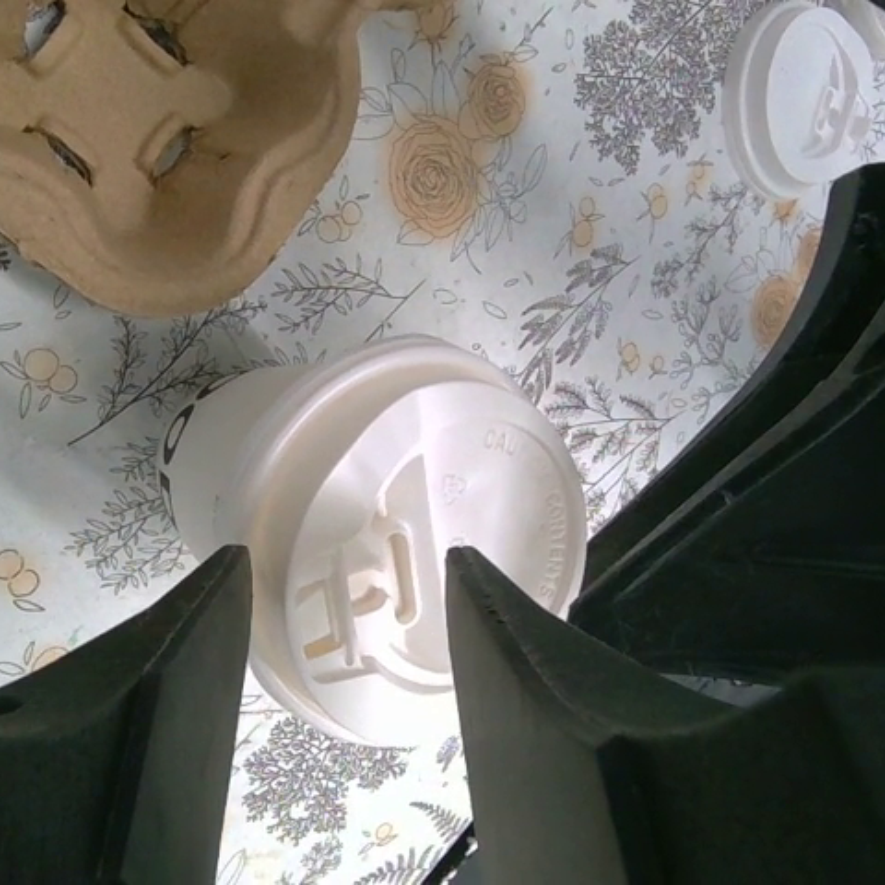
Q: Would the hand remain short of the white lid seen at (x=799, y=65) following a 20 centimeters forward move along its axis? (yes/no)
A: Yes
Q: Looking at the image, is the white lid seen at (x=799, y=65) situated on the gripper's left or right?
A: Right
